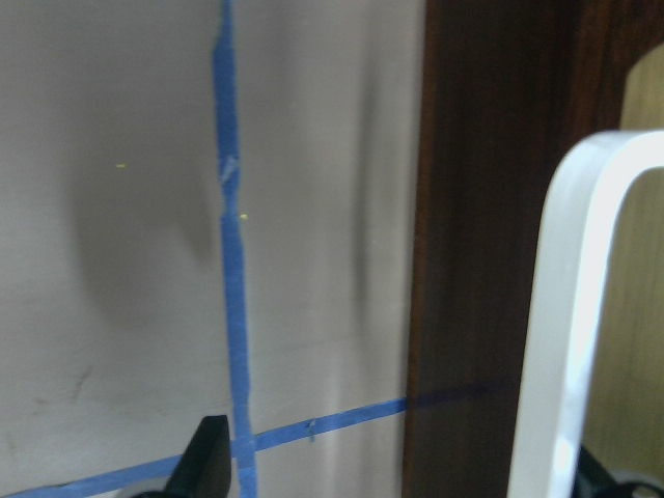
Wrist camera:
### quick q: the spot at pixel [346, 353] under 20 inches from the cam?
yes

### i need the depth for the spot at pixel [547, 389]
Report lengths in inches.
5.5 inches

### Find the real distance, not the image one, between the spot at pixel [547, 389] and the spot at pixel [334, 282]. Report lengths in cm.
13.4 centimeters

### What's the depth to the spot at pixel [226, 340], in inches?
9.4 inches

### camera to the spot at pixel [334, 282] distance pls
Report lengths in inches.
10.1 inches

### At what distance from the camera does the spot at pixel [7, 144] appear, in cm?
18.5 centimeters

